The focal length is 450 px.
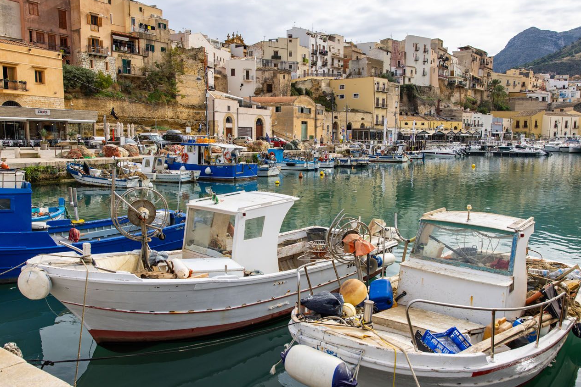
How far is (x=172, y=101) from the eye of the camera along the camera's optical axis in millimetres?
46385

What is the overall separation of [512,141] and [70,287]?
3331 inches

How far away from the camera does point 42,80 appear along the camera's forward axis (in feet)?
111

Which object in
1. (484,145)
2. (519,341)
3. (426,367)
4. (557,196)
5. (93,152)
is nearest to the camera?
(426,367)

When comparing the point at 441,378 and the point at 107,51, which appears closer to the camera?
the point at 441,378

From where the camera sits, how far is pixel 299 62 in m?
71.5

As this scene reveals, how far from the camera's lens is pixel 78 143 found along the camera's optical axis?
32.1 meters

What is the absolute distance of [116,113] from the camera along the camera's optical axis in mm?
41777

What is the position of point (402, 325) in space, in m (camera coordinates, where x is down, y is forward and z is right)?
(1.67, 5.65, 1.42)

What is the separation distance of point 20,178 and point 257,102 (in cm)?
4650

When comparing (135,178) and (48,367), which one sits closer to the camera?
(48,367)

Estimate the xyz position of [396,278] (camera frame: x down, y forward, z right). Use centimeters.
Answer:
(142, 744, 177)

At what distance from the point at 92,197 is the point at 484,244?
70.2 feet

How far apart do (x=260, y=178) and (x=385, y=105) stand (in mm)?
42517

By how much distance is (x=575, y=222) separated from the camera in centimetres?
1842

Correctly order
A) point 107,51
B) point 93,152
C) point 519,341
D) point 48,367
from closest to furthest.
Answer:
point 519,341 → point 48,367 → point 93,152 → point 107,51

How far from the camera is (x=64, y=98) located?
3736 centimetres

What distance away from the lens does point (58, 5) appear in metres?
42.3

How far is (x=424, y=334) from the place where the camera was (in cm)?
528

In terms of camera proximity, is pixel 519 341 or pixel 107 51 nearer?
pixel 519 341

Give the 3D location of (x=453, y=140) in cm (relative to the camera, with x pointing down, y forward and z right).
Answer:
(-891, 7641, 2759)

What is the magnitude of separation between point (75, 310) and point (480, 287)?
595 cm

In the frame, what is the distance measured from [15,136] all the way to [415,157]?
145ft
